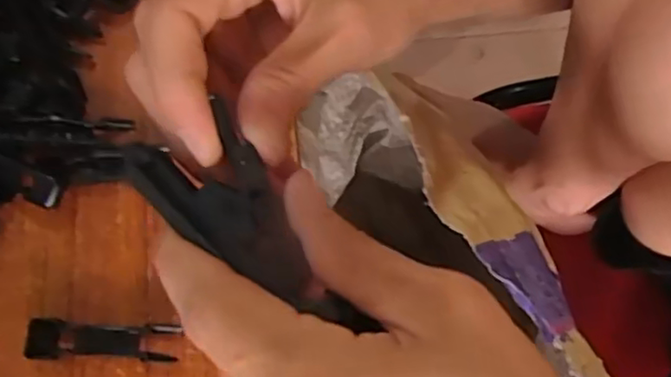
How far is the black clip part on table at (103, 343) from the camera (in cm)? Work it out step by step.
Endpoints: (27, 328), (181, 335)
Actual size: about 5.8 cm
Apparent size = sqrt((181 - 27)^2 + (335 - 328)^2) = 154 px
Focal length: about 640 px
Distance = focal length * actual size / apparent size = 640 * 5.8 / 154 = 24.1 cm
